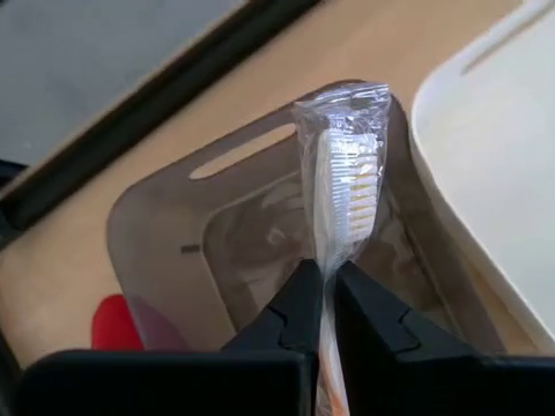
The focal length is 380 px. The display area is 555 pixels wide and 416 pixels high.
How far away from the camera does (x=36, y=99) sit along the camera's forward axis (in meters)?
1.177

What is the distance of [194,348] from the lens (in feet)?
0.778

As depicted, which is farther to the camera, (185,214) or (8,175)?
(8,175)

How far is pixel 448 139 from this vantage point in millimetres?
214

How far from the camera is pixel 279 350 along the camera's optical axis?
0.193 ft

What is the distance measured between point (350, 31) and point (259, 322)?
218 mm

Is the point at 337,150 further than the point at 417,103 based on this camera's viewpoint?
No

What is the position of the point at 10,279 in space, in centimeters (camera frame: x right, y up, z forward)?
(-18.8, -5.0, 26.7)

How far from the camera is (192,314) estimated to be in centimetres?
23.9

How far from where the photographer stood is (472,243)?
0.201 metres

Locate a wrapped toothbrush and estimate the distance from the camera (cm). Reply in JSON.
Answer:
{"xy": [346, 173], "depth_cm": 11.2}

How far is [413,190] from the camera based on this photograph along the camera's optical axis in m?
0.220

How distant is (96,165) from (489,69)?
9.97 inches

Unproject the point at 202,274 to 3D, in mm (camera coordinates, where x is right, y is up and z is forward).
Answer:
(-48, -43, 241)

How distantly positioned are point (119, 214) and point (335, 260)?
0.195 m

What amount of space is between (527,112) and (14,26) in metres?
1.503

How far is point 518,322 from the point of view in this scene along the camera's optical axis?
20.4cm

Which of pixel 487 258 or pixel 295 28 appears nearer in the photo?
pixel 487 258
